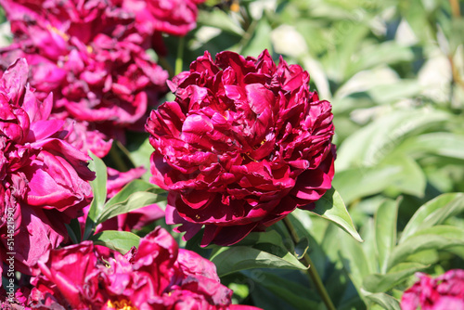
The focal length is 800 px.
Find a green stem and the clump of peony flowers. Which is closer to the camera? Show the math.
Green stem: at (179, 56), depth ~ 71.7 cm
Clump of peony flowers: at (240, 146), depth ~ 47.8 cm
Comparison: 47.8 < 71.7
Answer: clump of peony flowers
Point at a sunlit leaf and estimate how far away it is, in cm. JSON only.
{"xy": [96, 193], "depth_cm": 53.6}
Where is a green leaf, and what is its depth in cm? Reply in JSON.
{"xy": [384, 136], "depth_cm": 73.9}
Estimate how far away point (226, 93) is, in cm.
48.0
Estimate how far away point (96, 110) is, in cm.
61.3
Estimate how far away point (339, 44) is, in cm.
81.6
